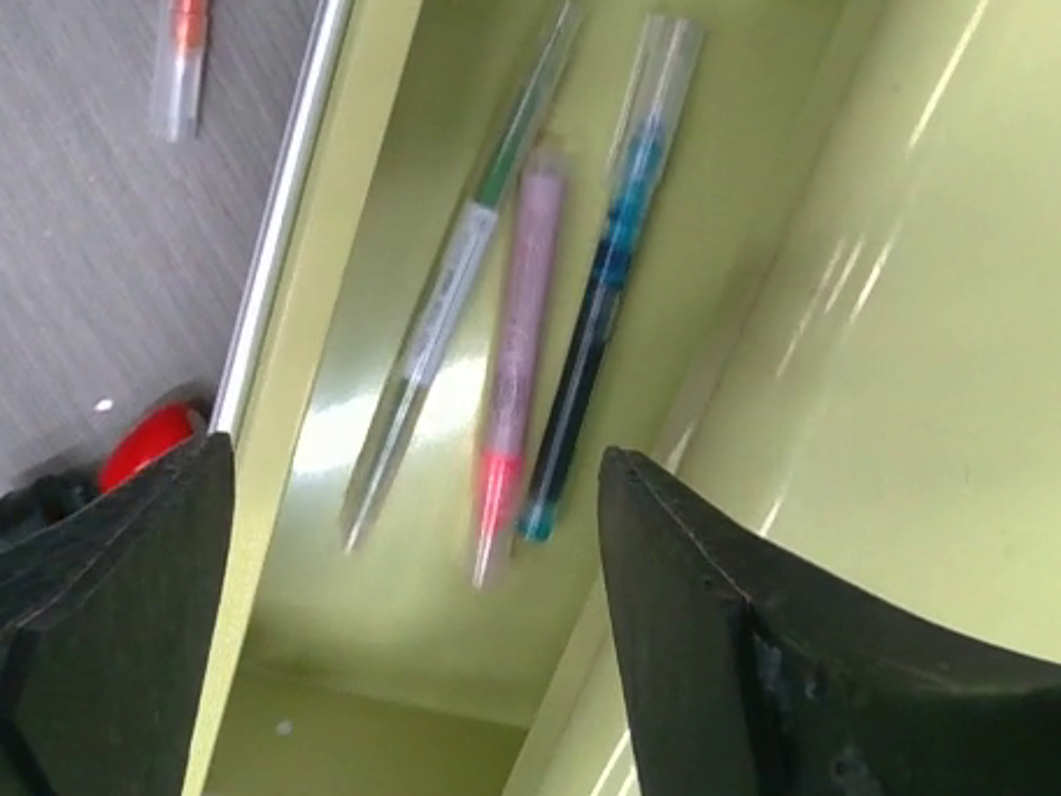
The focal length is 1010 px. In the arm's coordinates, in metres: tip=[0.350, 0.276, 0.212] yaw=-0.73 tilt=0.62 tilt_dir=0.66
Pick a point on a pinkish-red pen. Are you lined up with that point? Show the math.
Pinkish-red pen: pixel (543, 182)
Spot straight below the gripper: (361, 290)
Offset right in the image ≈ 0.044 m
Offset up in the image ≈ 0.029 m
Image right, in the arm's axes = (cos(yaw), sin(yaw)) = (cos(-0.73), sin(-0.73)) = (0.745, -0.667)
Image up, in the arm's axes = (-sin(yaw), cos(yaw)) = (0.667, 0.745)
Move = offset right · image right + offset up · image up = 0.044 · (0.745, -0.667) + 0.029 · (0.667, 0.745) = (0.052, -0.008) m
Goal = tip + move = (0.350, 0.276) + (0.052, -0.008) = (0.402, 0.268) m
Length of the move = √(0.052² + (-0.008)²) = 0.053 m
Lined up (within 0.02 m)? 0.053 ≥ 0.02, so no
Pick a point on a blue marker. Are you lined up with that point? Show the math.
Blue marker: pixel (666, 59)
Spot straight below the gripper: (361, 290)
Offset right in the image ≈ 0.074 m
Offset up in the image ≈ 0.058 m
Image right, in the arm's axes = (cos(yaw), sin(yaw)) = (cos(-0.73), sin(-0.73)) = (0.745, -0.667)
Image up, in the arm's axes = (-sin(yaw), cos(yaw)) = (0.667, 0.745)
Move = offset right · image right + offset up · image up = 0.074 · (0.745, -0.667) + 0.058 · (0.667, 0.745) = (0.094, -0.006) m
Goal = tip + move = (0.350, 0.276) + (0.094, -0.006) = (0.444, 0.270) m
Length of the move = √(0.094² + (-0.006)²) = 0.094 m
Lined up (within 0.02 m)? 0.094 ≥ 0.02, so no
